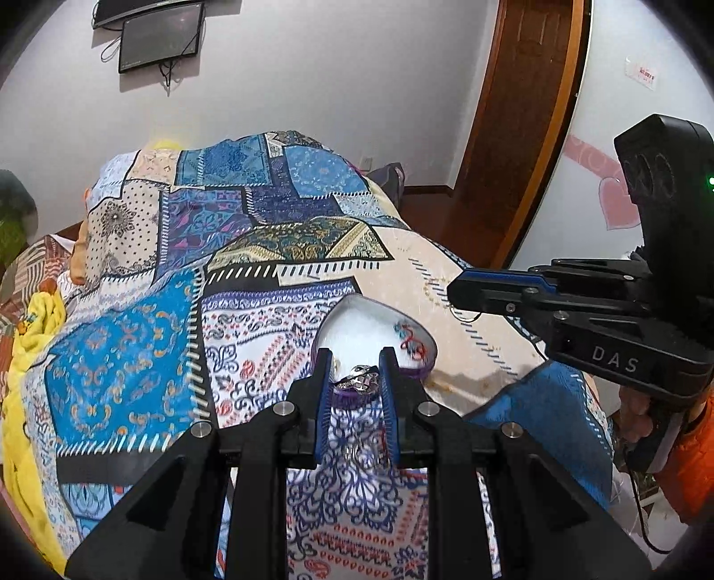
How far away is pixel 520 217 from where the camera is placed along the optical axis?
105.5 centimetres

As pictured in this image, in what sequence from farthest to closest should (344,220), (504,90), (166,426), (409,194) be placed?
(409,194), (504,90), (344,220), (166,426)

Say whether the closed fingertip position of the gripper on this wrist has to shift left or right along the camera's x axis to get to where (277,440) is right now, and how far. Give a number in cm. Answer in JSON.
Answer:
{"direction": "left", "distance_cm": 2.3}

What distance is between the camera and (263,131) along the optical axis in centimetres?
122.6

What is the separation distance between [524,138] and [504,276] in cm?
188.5

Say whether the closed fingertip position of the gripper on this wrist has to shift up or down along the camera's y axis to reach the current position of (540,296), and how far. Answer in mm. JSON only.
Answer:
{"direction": "up", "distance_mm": 31}

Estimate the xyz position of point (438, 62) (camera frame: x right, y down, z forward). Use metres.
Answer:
(0.544, -1.527, 1.328)

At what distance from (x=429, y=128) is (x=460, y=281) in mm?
2005

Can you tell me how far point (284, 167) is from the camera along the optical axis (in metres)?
0.663

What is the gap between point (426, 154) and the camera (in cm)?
187.7

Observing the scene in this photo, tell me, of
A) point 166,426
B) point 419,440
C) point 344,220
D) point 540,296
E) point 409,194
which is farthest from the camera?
point 409,194

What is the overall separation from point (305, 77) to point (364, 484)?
159.4cm

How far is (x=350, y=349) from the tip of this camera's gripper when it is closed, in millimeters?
89

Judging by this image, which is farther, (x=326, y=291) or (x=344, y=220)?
(x=344, y=220)

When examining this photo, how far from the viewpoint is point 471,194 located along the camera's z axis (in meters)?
1.950

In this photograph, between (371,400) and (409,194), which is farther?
(409,194)

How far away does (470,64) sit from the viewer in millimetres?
1411

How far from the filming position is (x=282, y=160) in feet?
2.184

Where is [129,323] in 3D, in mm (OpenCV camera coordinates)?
(-236, 37, 208)

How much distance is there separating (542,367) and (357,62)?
5.409 feet

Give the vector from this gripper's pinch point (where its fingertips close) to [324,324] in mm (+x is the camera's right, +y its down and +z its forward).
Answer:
(-27, -5, 90)

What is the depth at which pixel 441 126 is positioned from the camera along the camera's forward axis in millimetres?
1742

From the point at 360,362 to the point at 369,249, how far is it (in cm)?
19.8

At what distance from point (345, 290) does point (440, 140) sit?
202.3 cm

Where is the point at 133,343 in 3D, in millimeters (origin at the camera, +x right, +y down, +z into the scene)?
(-218, 54, 196)

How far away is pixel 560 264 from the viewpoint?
0.137m
